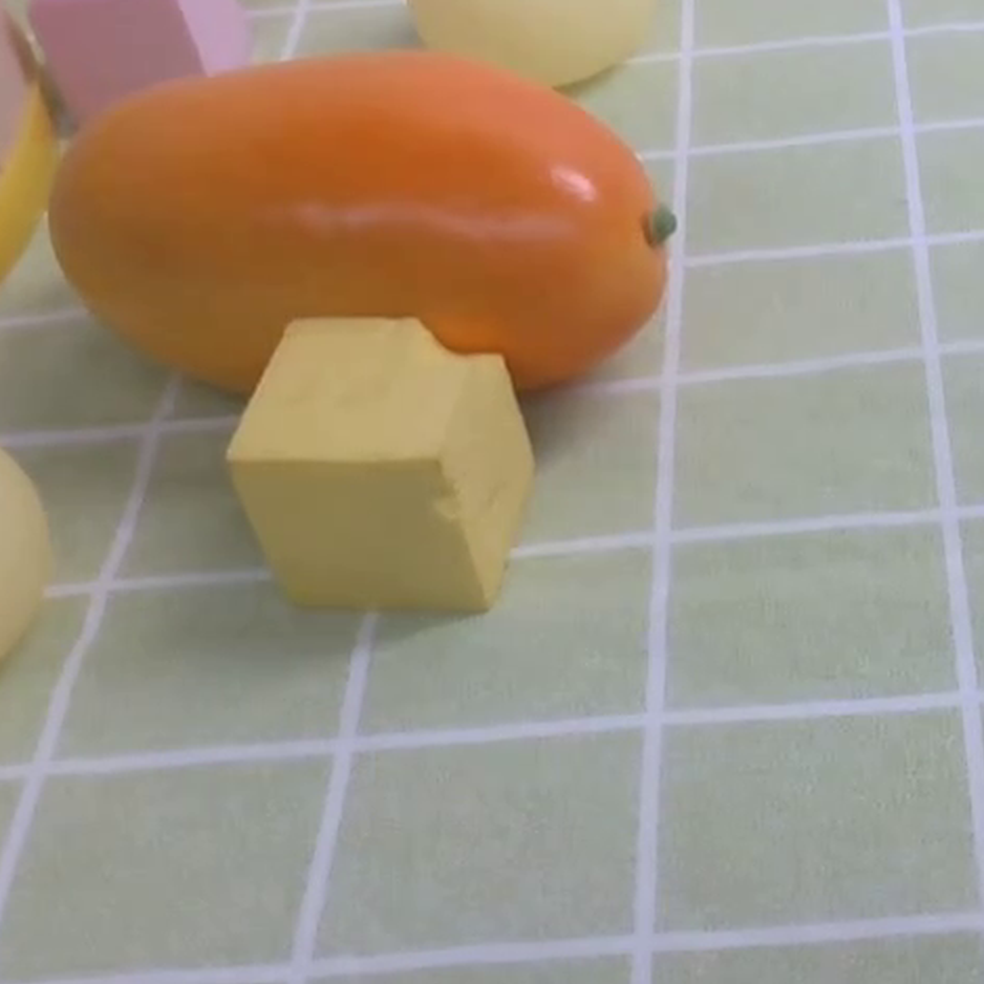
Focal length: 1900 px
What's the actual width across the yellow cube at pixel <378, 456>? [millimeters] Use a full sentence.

The true width of the yellow cube at pixel <378, 456> is 51 mm.

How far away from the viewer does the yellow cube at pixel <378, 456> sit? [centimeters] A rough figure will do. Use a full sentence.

In camera coordinates, the yellow cube at pixel <378, 456> has a depth of 29 cm.

